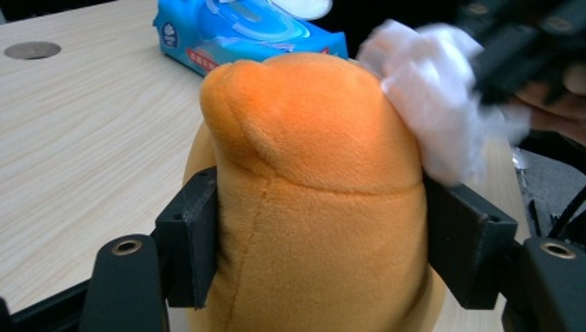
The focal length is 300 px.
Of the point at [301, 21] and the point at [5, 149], the point at [301, 21] is higher.
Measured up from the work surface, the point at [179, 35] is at 4cm.
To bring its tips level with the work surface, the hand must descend 9cm.
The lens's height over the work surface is 17cm.
